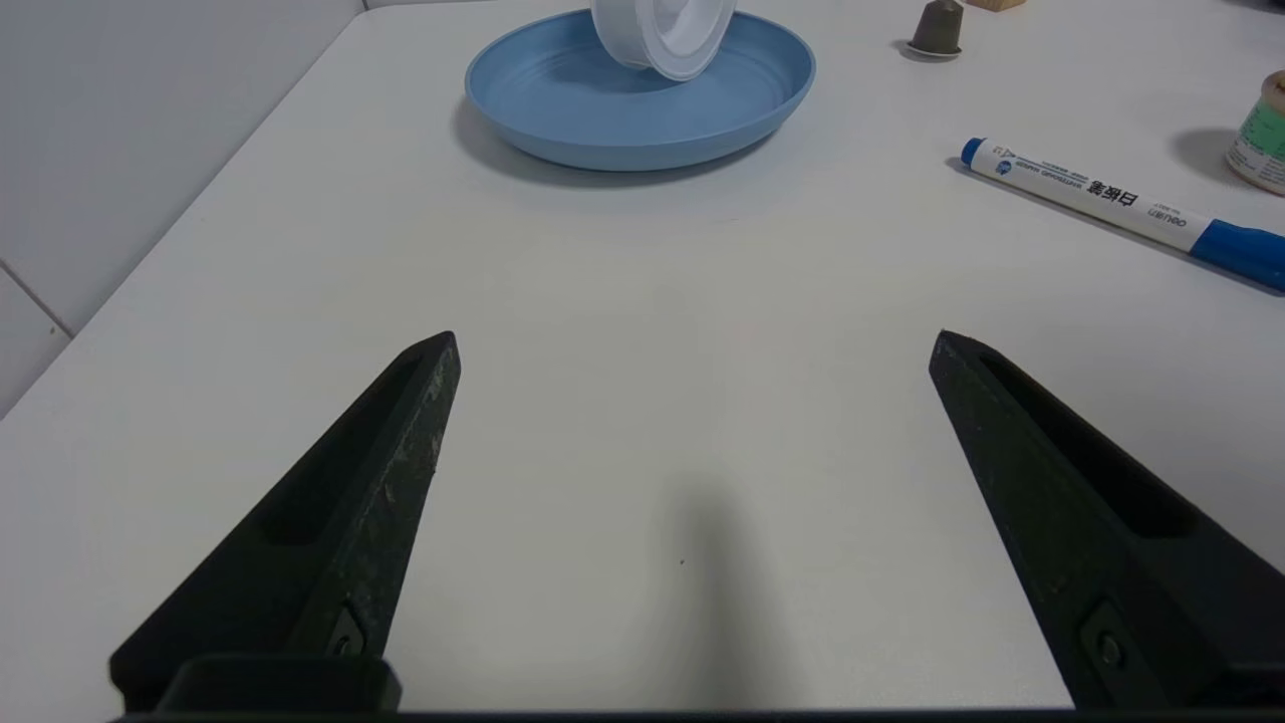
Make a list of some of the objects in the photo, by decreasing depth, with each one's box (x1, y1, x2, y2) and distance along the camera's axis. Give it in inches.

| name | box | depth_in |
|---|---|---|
| blue plate | [466, 10, 815, 171] | 15.7 |
| blue whiteboard marker | [962, 139, 1285, 291] | 9.9 |

